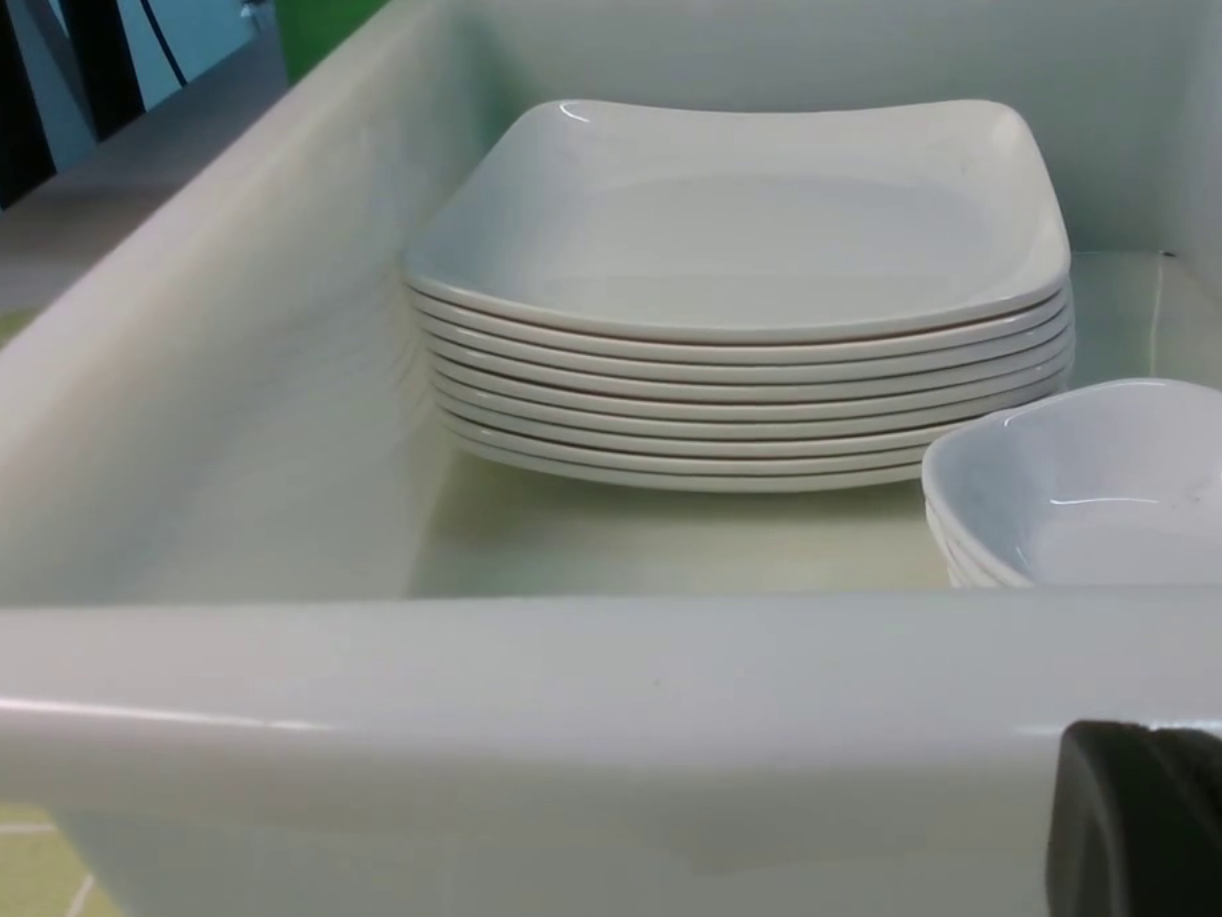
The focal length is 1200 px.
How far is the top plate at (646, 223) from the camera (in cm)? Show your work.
True size ≈ 23.3 cm
Edge pixels: (432, 222), (1061, 222)
Size in the image = 1061 - 432 = 629 px
Depth = focal length * true size / size in the image = 1200 * 23.3 / 629 = 44.5 cm
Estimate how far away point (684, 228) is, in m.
0.482
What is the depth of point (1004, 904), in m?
0.149
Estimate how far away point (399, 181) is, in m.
0.431
